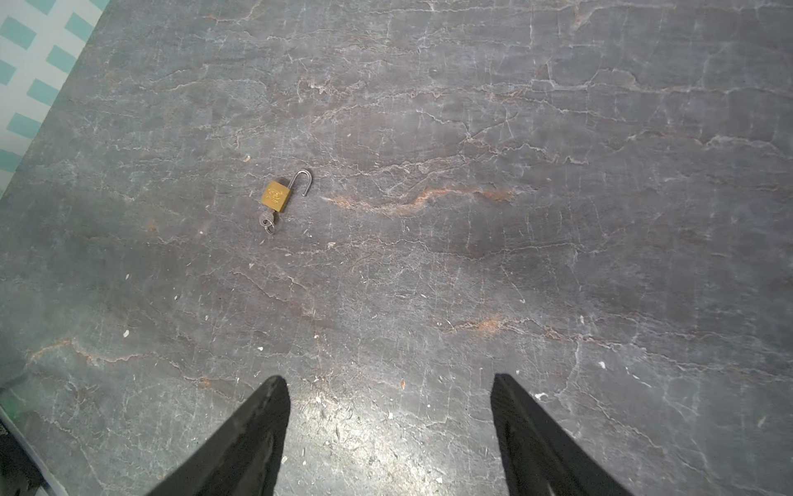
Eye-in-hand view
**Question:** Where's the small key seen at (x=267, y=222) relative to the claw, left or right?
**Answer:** Left.

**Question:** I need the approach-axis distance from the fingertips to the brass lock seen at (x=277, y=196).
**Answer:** 0.204 m.

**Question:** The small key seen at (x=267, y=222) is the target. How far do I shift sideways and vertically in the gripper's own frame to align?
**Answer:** 0.121 m to the left and 0.027 m down.

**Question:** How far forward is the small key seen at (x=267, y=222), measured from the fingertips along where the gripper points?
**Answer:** 0.198 m.

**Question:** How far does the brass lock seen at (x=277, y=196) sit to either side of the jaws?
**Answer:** 0.109 m to the left.

